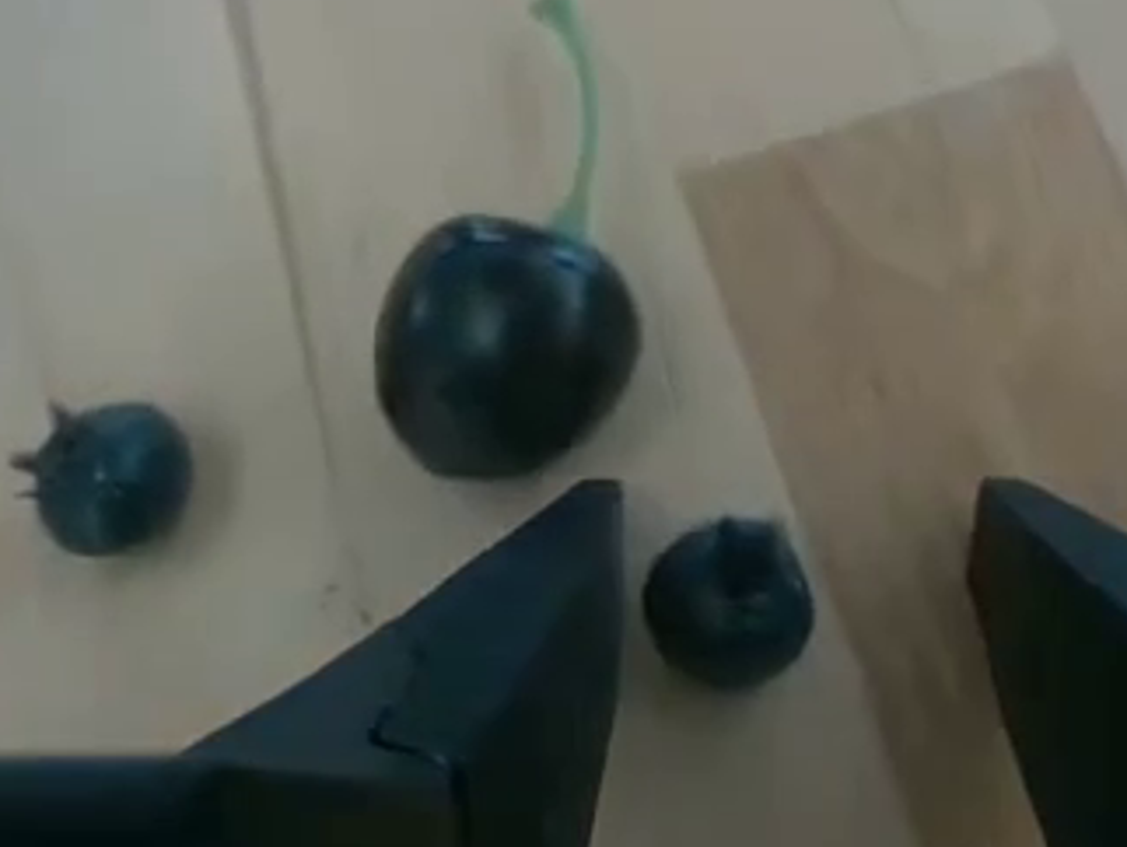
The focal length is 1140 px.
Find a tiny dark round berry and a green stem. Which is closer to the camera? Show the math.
Tiny dark round berry: pixel (729, 600), depth ≈ 10.2 cm
Green stem: pixel (586, 138), depth ≈ 12.6 cm
Depths: 10.2 < 12.6
Answer: tiny dark round berry
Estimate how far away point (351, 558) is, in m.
0.112
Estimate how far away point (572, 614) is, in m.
0.077
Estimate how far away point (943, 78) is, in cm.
12.7
